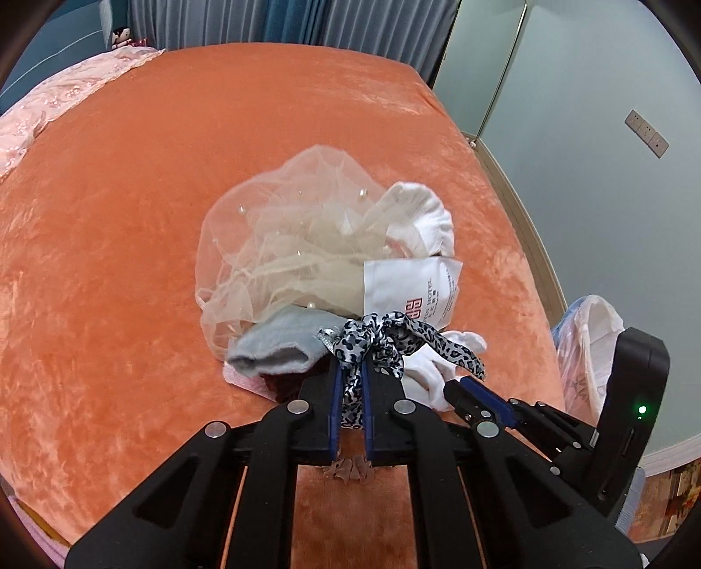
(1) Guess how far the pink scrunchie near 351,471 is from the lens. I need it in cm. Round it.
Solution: about 16 cm
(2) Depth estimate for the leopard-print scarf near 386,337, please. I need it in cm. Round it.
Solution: about 13 cm
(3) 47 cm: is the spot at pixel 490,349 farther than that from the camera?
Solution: no
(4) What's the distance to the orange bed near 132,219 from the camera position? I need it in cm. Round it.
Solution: about 25 cm
